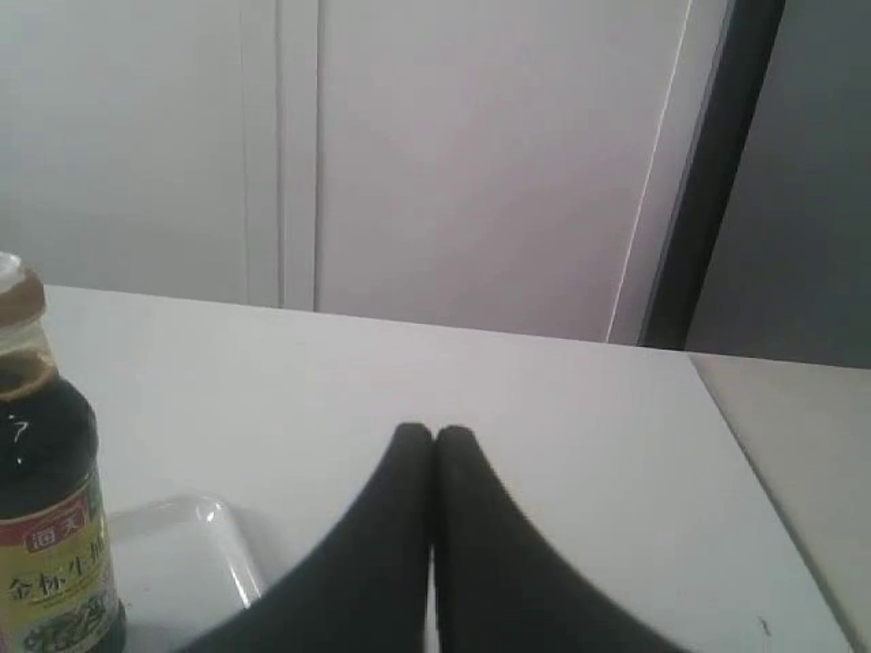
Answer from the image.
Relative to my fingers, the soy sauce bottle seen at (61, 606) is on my left.
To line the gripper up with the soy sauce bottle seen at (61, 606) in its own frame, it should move 17 cm left and 17 cm down.
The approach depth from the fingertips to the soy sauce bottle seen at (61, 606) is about 14 cm.
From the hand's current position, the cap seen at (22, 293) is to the left.
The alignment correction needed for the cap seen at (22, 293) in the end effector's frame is 16 cm left and 2 cm down.
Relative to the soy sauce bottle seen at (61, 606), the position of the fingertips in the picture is higher.
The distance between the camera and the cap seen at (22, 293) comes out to 27 cm.
